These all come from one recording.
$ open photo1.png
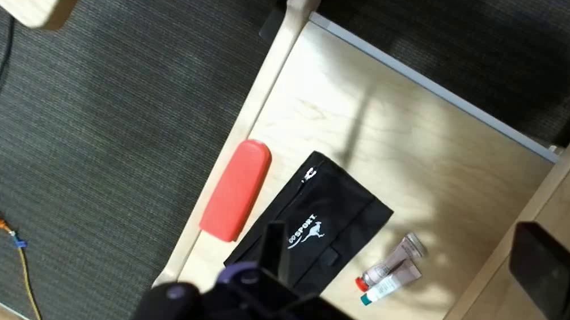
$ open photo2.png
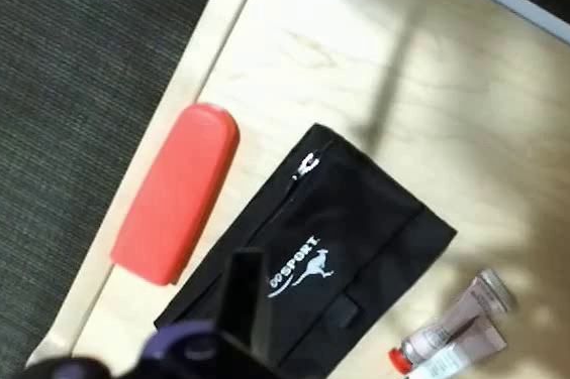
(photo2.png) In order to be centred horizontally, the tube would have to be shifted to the left.
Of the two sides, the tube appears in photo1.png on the right.
